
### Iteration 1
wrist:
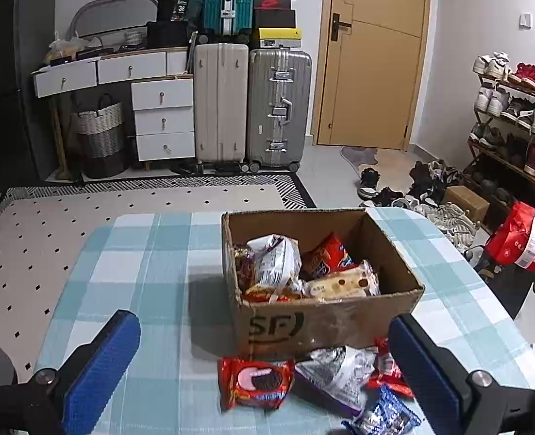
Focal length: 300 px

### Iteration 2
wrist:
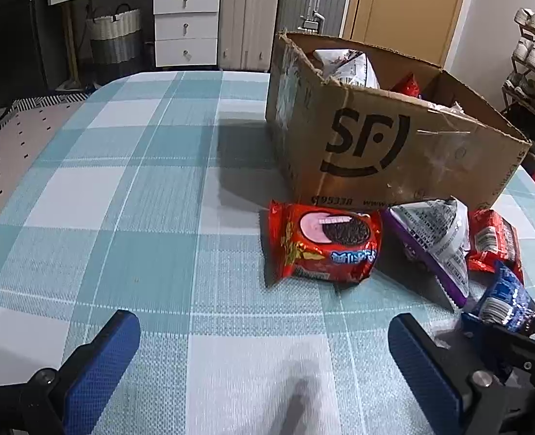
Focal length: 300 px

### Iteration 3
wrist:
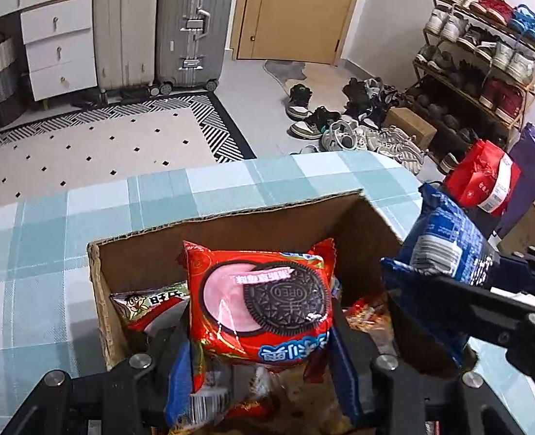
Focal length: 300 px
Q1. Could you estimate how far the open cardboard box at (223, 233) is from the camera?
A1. 22.4 cm

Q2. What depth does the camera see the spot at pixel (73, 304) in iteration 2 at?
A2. 18.7 cm

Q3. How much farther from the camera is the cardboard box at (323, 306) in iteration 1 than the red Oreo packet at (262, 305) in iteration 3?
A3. 22.0 cm

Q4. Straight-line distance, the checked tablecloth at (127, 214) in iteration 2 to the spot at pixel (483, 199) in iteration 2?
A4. 37.0 cm

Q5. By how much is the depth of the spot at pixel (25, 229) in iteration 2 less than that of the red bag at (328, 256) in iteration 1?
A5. 24.4 cm

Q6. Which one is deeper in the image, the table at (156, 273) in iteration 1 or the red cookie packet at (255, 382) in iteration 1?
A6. the table

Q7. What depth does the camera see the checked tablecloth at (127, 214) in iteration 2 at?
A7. 25.4 cm

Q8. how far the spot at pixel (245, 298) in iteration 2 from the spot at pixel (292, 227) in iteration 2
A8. 6.3 cm

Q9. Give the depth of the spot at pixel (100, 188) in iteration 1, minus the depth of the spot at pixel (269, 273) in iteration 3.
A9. 171.7 cm

